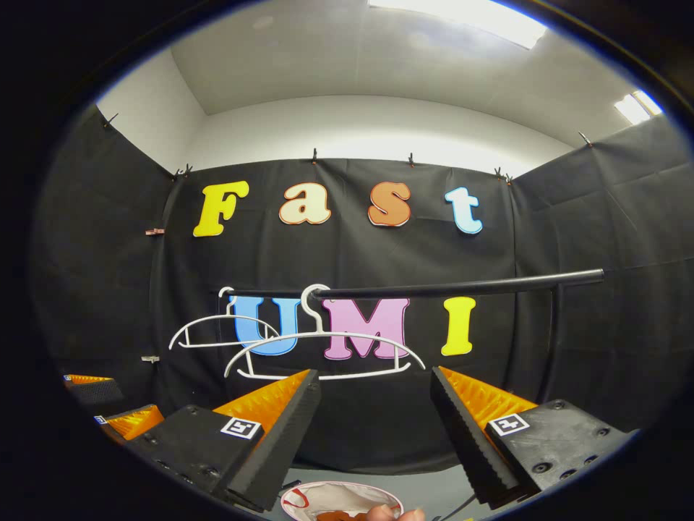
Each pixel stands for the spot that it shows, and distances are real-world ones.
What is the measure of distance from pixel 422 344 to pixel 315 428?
645 millimetres

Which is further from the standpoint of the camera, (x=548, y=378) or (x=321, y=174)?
(x=321, y=174)

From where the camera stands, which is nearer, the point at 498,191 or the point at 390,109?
the point at 498,191

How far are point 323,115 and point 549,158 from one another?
237.0 cm

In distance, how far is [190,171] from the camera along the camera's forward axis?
1.037 meters

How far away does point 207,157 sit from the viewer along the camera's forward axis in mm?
1136

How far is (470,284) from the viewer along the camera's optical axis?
24.6 centimetres

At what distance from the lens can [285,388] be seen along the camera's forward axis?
114 millimetres

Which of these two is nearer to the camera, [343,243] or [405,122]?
[343,243]

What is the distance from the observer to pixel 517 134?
1.585m

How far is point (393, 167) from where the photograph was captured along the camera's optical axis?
1.088 m

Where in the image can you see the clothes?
(343, 516)

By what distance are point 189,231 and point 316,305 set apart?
759mm

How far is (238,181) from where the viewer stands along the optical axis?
40.04 inches

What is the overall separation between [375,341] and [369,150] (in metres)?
1.201

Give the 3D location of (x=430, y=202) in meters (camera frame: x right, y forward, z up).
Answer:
(0.394, 1.027, 0.321)

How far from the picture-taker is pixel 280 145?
127.5cm

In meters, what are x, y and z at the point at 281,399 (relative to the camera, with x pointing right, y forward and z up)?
(-0.038, 0.101, -0.084)
